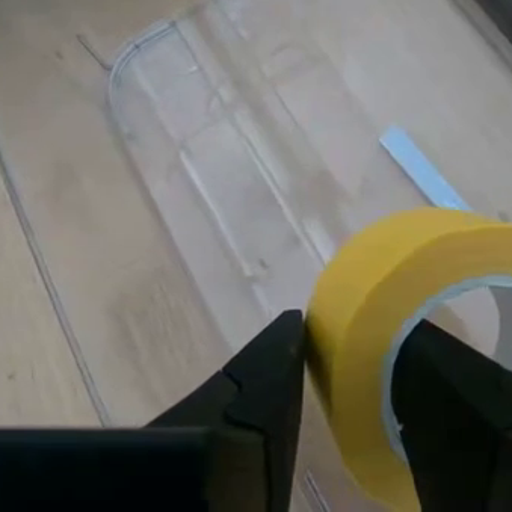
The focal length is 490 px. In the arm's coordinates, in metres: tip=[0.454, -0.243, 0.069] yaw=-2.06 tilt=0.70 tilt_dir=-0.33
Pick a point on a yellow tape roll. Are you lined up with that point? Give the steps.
Yellow tape roll: at (429, 248)
Spot straight below the gripper: (343, 327)
Gap right in the picture ≈ 0.017 m
Gap up in the picture ≈ 0.009 m
Picture right, in the arm's axes = (cos(yaw), sin(yaw)) = (cos(-2.06), sin(-2.06)) = (-0.470, -0.883)
Picture up, in the arm's axes = (-sin(yaw), cos(yaw)) = (0.883, -0.470)
Move = gap right × picture right + gap up × picture up = 0.017 × (-0.470, -0.883) + 0.009 × (0.883, -0.470) = (0.000, -0.019) m
Target = tip + move = (0.454, -0.243) + (0.000, -0.019) = (0.454, -0.262) m
Distance to move = √(0.000² + (-0.019)²) = 0.019 m
Lined up (within 0.02 m)? 0.019 < 0.02, so yes
